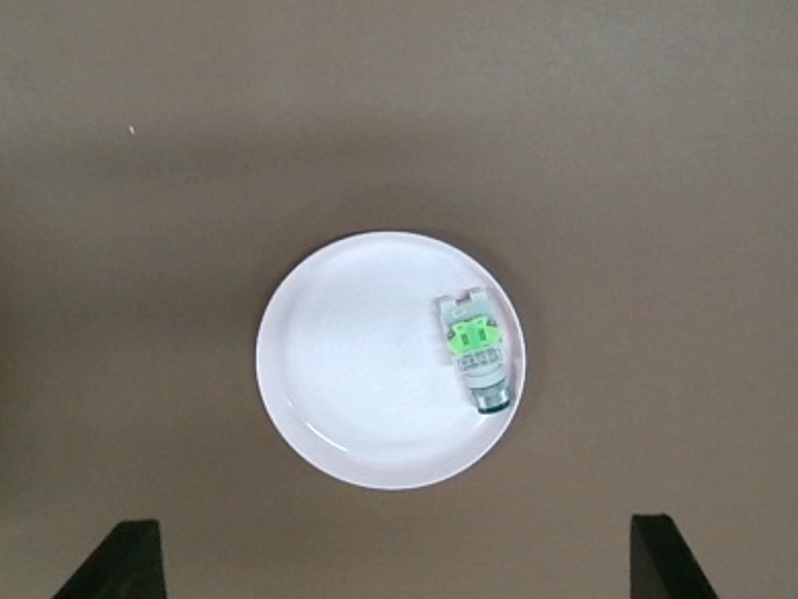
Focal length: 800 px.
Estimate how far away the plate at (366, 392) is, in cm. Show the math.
Physical size ≈ 18.3 cm
Opposite edges: (257, 361), (524, 361)
Size in the image = 524 − 257 = 267 px
Depth = focal length × physical size ÷ size in the image = 800 × 18.3 ÷ 267 = 54.8 cm
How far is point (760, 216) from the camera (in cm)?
54.4
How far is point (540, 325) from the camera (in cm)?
55.7
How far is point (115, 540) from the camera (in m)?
0.137
